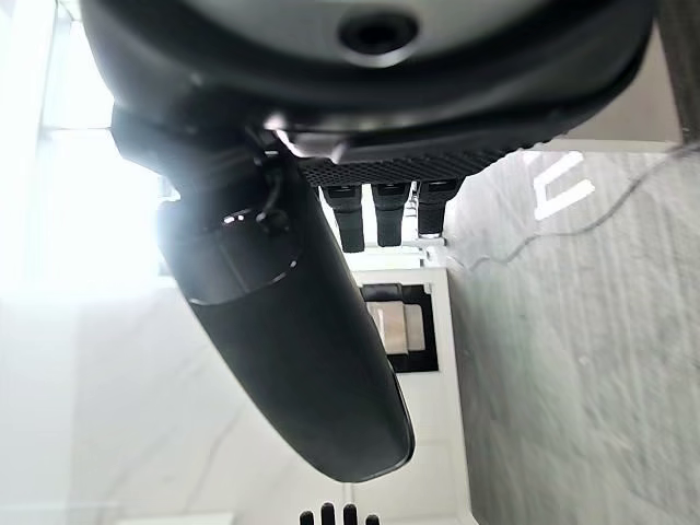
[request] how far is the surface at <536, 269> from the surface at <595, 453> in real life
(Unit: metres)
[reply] 0.588 metres
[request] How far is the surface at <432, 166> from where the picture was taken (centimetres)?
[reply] 9.3 centimetres
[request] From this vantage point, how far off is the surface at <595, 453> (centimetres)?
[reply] 96.9 centimetres
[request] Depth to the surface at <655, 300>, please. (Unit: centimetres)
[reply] 76.4 centimetres
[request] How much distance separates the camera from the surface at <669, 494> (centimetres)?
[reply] 74.4 centimetres
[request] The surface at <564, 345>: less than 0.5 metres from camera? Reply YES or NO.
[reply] NO
